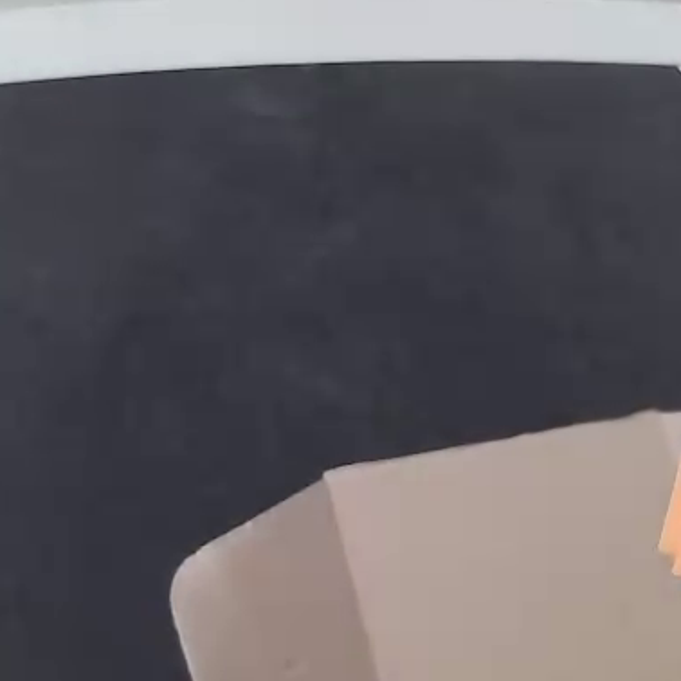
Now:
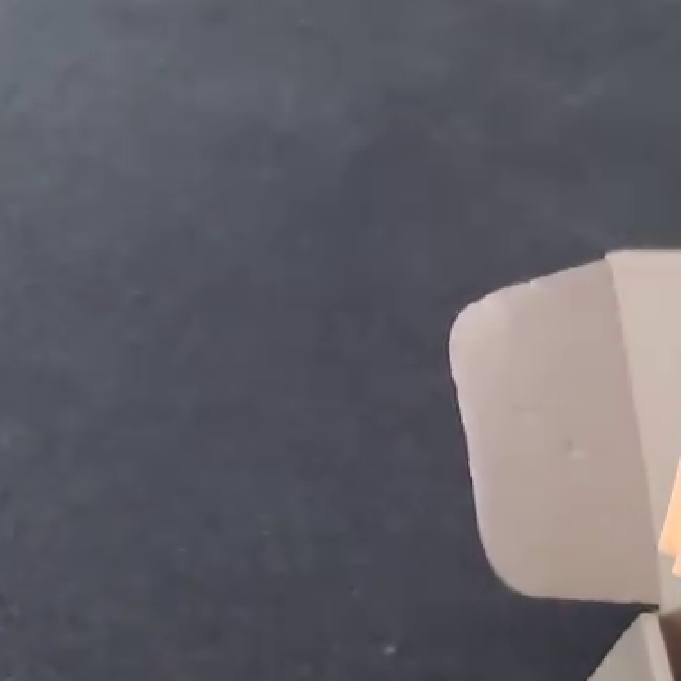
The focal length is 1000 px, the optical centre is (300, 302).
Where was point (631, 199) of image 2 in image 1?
[380, 352]
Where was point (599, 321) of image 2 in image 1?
[320, 545]
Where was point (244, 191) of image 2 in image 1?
[6, 383]
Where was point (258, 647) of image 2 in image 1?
out of view
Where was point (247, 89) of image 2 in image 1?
[5, 270]
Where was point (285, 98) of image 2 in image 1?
[40, 278]
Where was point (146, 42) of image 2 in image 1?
out of view
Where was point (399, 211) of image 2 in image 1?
[151, 392]
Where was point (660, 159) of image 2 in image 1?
[410, 304]
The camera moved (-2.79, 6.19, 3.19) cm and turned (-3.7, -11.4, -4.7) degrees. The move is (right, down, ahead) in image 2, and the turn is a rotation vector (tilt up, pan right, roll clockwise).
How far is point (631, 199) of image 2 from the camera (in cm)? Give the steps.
In image 1: (380, 352)
Lens distortion: too large to triangulate
Estimated depth ≈ 55.7 cm
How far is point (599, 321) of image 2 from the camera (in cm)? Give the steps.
In image 1: (320, 545)
Lens distortion: too large to triangulate
Estimated depth ≈ 31.7 cm
